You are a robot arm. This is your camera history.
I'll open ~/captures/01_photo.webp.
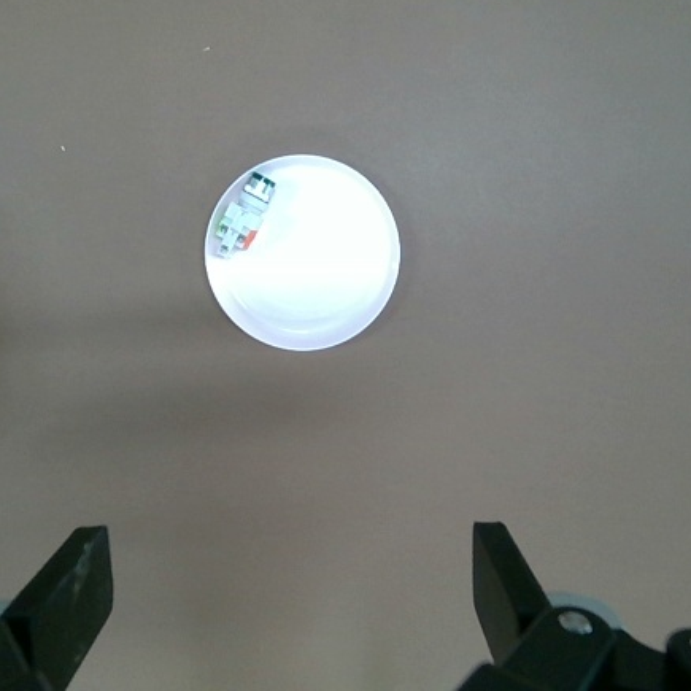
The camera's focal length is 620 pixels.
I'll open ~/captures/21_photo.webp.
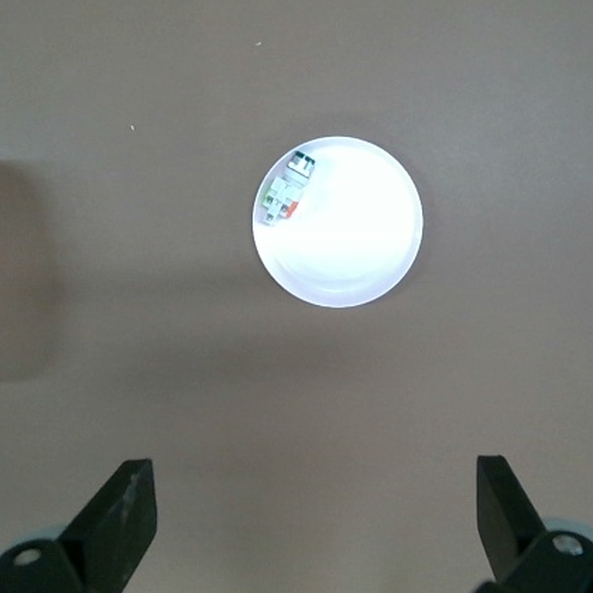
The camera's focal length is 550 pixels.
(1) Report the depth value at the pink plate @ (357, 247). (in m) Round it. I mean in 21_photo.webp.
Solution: about 0.61 metres
